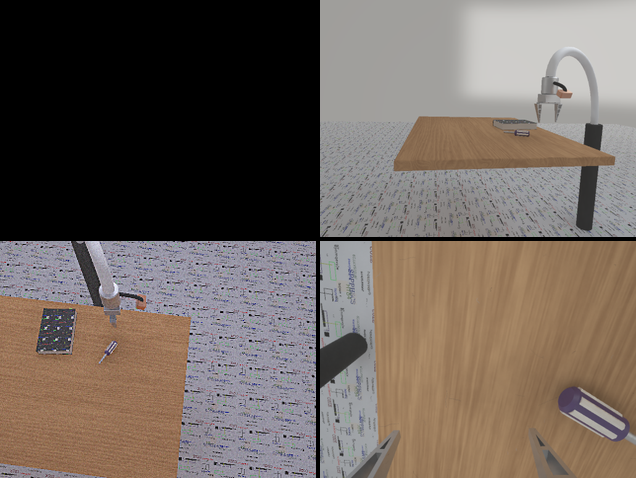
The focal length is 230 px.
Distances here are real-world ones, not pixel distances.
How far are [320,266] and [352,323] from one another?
19.7 cm

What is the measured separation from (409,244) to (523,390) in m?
0.147

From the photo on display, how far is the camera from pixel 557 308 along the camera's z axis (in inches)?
6.86

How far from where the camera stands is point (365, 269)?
73.6 cm

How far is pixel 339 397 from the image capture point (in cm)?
93.6

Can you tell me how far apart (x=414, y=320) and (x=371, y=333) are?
72.9 cm

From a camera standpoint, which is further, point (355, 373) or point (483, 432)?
point (355, 373)

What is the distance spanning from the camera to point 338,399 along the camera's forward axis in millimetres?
941

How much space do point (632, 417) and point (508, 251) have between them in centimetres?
18.8

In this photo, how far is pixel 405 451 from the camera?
23.5 centimetres

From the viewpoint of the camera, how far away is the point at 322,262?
2.392 feet

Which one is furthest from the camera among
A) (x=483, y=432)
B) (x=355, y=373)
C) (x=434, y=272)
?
(x=355, y=373)

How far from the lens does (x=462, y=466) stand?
24.3 cm

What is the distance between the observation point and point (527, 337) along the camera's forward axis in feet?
0.603

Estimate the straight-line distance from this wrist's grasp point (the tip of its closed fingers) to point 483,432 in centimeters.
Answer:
8.5

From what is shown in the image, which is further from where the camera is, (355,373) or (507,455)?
(355,373)

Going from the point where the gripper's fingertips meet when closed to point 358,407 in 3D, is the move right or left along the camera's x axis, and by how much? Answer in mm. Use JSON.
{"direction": "left", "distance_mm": 494}

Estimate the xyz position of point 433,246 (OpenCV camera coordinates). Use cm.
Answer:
(-3.1, -7.9, 15.8)

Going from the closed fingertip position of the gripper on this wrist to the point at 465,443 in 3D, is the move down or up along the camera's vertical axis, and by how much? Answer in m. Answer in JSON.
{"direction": "down", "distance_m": 0.038}

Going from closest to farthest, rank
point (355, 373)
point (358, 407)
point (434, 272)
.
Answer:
point (434, 272) → point (355, 373) → point (358, 407)

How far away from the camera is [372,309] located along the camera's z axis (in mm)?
789

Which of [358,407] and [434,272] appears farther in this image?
[358,407]

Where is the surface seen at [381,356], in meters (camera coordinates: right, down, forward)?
(-0.081, -0.002, 0.192)

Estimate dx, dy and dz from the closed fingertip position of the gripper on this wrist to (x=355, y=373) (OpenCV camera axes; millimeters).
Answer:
(-472, 8, 746)

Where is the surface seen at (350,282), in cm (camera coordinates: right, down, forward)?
(-42.3, -25.5, 75.3)

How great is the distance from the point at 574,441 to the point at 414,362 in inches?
6.84

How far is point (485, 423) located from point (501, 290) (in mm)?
124
